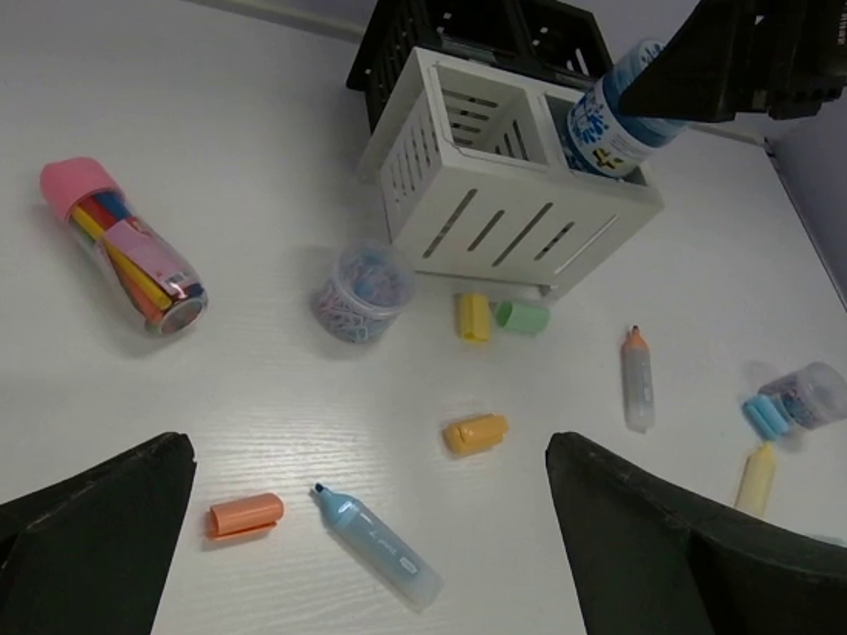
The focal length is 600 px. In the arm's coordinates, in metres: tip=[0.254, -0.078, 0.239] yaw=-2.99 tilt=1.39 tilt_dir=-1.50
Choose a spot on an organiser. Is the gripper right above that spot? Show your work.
Organiser: pixel (484, 196)
Going straight down, the gripper lands at: (230, 583)
Offset right in the image ≈ 0.122 m
Offset up in the image ≈ 0.236 m
Image right, in the arm's axes = (cos(yaw), sin(yaw)) = (cos(-2.99), sin(-2.99)) = (-0.989, -0.151)
Image up, in the arm's axes = (-sin(yaw), cos(yaw)) = (0.151, -0.989)
Move = offset right · image right + offset up · image up = 0.122 · (-0.989, -0.151) + 0.236 · (0.151, -0.989) = (-0.085, -0.252) m
New position = tip + move = (0.254, -0.078) + (-0.085, -0.252) = (0.169, -0.330) m
Distance to move = √((-0.085)² + (-0.252)²) = 0.266 m
Lined up (within 0.02 m)? 0.266 ≥ 0.02, so no
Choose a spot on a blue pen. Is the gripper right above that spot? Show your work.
Blue pen: pixel (348, 515)
Going straight down, the gripper lands at: (230, 583)
Offset right in the image ≈ 0.065 m
Offset up in the image ≈ 0.043 m
Image right, in the arm's axes = (cos(yaw), sin(yaw)) = (cos(-2.99), sin(-2.99)) = (-0.989, -0.151)
Image up, in the arm's axes = (-sin(yaw), cos(yaw)) = (0.151, -0.989)
Move = offset right · image right + offset up · image up = 0.065 · (-0.989, -0.151) + 0.043 · (0.151, -0.989) = (-0.058, -0.052) m
New position = tip + move = (0.254, -0.078) + (-0.058, -0.052) = (0.196, -0.130) m
Distance to move = √((-0.058)² + (-0.052)²) = 0.078 m
Lined up (within 0.02 m)? 0.078 ≥ 0.02, so no
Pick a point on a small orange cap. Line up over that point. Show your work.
Small orange cap: pixel (249, 515)
Going straight down, the gripper lands at: (230, 583)
Offset right in the image ≈ 0.004 m
Offset up in the image ≈ 0.036 m
Image right, in the arm's axes = (cos(yaw), sin(yaw)) = (cos(-2.99), sin(-2.99)) = (-0.989, -0.151)
Image up, in the arm's axes = (-sin(yaw), cos(yaw)) = (0.151, -0.989)
Move = offset right · image right + offset up · image up = 0.004 · (-0.989, -0.151) + 0.036 · (0.151, -0.989) = (0.001, -0.036) m
New position = tip + move = (0.254, -0.078) + (0.001, -0.036) = (0.255, -0.114) m
Distance to move = √(0.001² + (-0.036)²) = 0.036 m
Lined up before the move (within 0.02 m)? 0.036 ≥ 0.02, so no
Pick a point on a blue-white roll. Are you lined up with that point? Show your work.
Blue-white roll: pixel (607, 142)
Going straight down, the gripper lands at: (230, 583)
Offset right in the image ≈ 0.200 m
Offset up in the image ≈ 0.277 m
Image right, in the arm's axes = (cos(yaw), sin(yaw)) = (cos(-2.99), sin(-2.99)) = (-0.989, -0.151)
Image up, in the arm's axes = (-sin(yaw), cos(yaw)) = (0.151, -0.989)
Move = offset right · image right + offset up · image up = 0.200 · (-0.989, -0.151) + 0.277 · (0.151, -0.989) = (-0.156, -0.304) m
New position = tip + move = (0.254, -0.078) + (-0.156, -0.304) = (0.098, -0.382) m
Distance to move = √((-0.156)² + (-0.304)²) = 0.342 m
Lined up (within 0.02 m)? 0.342 ≥ 0.02, so no
